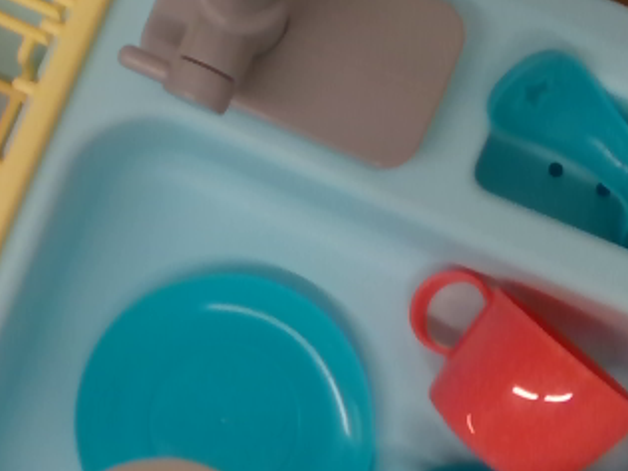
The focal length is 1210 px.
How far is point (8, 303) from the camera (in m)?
0.357
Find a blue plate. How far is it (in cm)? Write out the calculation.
Position in the image: (229, 374)
Endpoints: (101, 339), (371, 462)
Size in the image = sqrt((371 - 101)^2 + (462 - 339)^2) = 297 px
True size: about 9.7 cm
Distance = focal length * true size / size in the image = 1210 * 9.7 / 297 = 39.5 cm
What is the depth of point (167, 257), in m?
0.412
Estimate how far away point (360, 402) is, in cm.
39.9
